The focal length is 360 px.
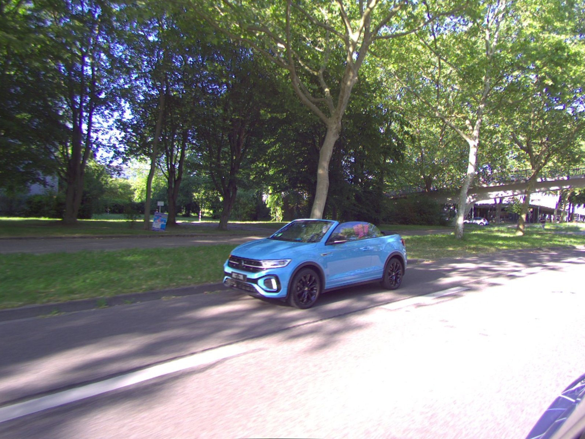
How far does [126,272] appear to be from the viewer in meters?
7.64

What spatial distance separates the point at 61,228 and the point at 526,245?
21652 mm

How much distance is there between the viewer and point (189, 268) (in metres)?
8.25

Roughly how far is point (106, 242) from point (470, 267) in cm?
1185

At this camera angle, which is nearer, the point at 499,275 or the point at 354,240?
the point at 354,240

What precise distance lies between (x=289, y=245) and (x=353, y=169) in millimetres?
22513

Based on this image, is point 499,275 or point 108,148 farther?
point 108,148

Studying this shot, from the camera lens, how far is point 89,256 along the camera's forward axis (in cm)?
878

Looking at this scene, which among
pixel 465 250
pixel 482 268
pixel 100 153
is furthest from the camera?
pixel 100 153

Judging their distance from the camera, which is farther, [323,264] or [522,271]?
[522,271]

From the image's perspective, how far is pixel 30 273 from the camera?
269 inches

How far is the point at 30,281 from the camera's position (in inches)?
248

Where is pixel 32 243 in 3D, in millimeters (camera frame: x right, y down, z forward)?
(-8207, 725, 11180)

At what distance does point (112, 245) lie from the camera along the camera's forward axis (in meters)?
11.4

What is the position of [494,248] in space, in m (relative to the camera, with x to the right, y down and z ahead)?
(9.12, 1.28, 16.78)

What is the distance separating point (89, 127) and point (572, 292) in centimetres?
2544

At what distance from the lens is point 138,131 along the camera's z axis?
59.9 ft

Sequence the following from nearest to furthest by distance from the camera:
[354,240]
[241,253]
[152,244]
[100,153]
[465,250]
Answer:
[241,253], [354,240], [152,244], [465,250], [100,153]

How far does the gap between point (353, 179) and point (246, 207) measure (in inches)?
512

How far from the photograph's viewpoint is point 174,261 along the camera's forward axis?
8845 millimetres

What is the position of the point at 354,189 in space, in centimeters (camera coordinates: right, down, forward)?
(442, -210, 2630)

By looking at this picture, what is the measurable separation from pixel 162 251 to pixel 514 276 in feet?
30.9

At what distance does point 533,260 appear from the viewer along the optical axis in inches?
540
